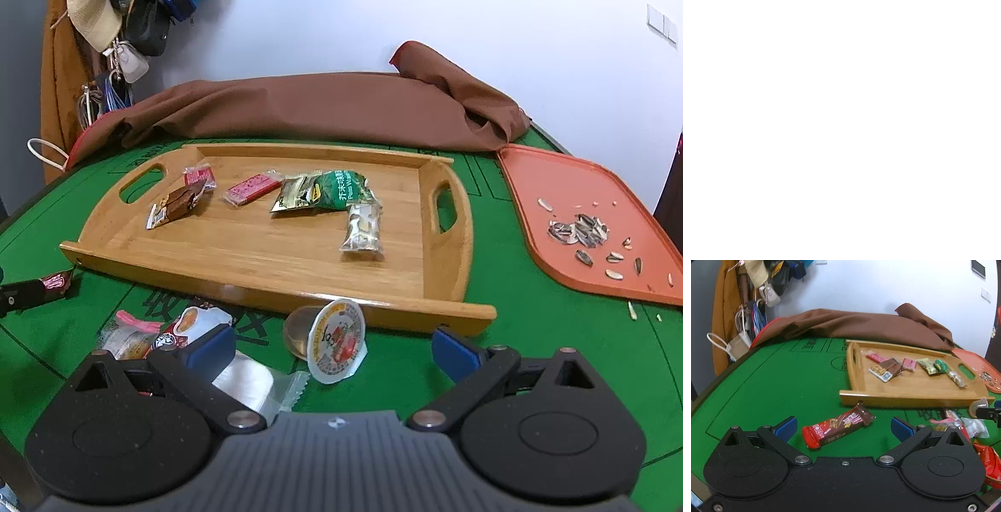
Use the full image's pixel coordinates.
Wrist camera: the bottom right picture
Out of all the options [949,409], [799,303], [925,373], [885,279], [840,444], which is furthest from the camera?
[799,303]

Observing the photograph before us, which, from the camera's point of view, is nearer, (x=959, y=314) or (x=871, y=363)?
(x=871, y=363)

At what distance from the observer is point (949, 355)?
0.400 meters

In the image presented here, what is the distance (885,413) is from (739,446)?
200 mm

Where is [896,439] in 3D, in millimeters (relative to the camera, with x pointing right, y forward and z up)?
(69, 177, -77)

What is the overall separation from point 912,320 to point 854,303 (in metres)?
0.487

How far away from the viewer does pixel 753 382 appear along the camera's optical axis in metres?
0.268

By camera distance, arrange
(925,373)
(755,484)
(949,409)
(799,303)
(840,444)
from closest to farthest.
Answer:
(755,484) → (840,444) → (949,409) → (925,373) → (799,303)

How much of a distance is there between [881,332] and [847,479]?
0.523 meters

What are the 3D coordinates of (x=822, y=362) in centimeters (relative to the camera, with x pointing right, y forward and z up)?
(-5.9, 35.5, 5.0)

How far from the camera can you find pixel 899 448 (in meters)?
0.069

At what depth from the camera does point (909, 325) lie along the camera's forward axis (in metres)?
0.563

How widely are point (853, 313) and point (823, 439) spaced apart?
0.493 metres

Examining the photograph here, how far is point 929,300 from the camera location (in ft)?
2.757

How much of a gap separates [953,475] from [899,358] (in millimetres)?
365

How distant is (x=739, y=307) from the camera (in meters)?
0.603

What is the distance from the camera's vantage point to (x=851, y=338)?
20.58 inches

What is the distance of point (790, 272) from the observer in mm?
606

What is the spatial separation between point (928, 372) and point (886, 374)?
0.397 ft

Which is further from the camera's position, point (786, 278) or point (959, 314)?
point (959, 314)

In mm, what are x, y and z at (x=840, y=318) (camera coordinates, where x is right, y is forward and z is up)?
(-19, 489, 230)

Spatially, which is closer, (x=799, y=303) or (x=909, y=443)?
(x=909, y=443)

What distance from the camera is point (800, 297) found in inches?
35.79
